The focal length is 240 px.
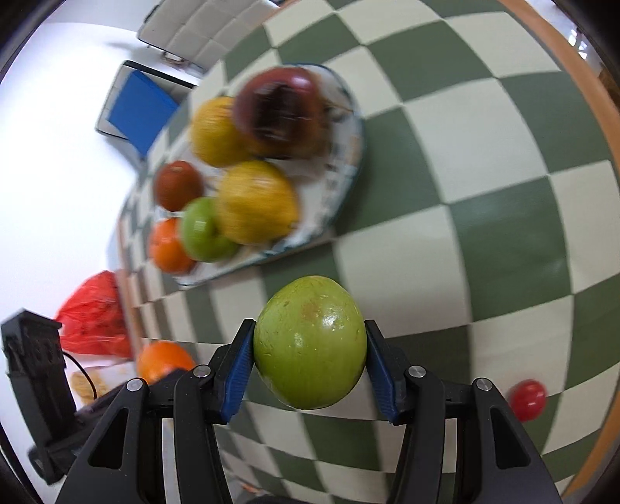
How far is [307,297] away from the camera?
9.7cm

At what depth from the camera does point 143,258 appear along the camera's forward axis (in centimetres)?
39.1

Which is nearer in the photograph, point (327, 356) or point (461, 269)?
point (327, 356)

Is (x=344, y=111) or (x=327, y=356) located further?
(x=344, y=111)

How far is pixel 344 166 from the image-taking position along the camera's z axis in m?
0.141

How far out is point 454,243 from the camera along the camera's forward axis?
12.7 centimetres

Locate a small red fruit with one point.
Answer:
(527, 399)

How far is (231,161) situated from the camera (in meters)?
0.172

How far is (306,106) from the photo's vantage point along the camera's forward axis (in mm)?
108

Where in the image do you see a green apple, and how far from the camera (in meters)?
(310,343), 0.086 meters

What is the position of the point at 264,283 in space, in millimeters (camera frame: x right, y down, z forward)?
(-40, 18, 212)

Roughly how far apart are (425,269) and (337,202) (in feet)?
0.227

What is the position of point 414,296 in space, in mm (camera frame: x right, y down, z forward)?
(69, 22, 143)

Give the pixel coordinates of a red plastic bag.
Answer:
(95,316)

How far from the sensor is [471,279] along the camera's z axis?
0.400ft

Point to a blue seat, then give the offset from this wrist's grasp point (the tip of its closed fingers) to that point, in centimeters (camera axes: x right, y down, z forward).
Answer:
(140,111), offset (-67.1, -64.3, 49.8)

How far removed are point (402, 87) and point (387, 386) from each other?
0.184 metres

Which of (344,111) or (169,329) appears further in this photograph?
(169,329)

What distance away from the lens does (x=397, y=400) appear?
6.5cm

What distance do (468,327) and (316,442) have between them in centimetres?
19.0

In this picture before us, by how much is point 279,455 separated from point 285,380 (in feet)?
0.826
